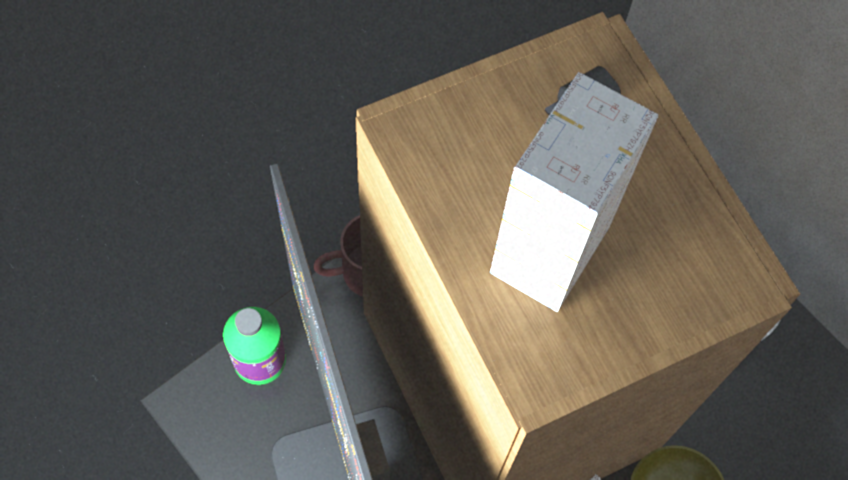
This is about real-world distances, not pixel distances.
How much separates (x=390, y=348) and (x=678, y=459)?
38.0 cm

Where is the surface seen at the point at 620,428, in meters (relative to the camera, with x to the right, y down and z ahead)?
(0.192, 0.184, 1.131)

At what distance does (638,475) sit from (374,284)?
0.404 m

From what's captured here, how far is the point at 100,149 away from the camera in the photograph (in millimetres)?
2580

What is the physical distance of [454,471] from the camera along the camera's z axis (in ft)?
4.327

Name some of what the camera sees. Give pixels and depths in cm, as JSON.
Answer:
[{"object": "box", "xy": [569, 189], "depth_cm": 79.3}]

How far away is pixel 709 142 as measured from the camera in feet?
5.433

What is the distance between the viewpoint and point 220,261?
97.72 inches

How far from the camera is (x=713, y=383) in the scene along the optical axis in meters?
1.152

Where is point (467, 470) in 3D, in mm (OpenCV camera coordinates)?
(46, 245, 1232)

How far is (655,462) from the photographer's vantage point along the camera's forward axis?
4.655ft

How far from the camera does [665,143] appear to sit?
3.388ft

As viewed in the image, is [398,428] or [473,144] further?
[398,428]

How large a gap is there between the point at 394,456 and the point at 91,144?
1.447m

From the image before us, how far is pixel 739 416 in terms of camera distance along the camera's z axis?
1.461 metres

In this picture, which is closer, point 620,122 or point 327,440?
point 620,122

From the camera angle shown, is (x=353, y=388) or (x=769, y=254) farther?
(x=353, y=388)

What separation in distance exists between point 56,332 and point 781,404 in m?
1.536
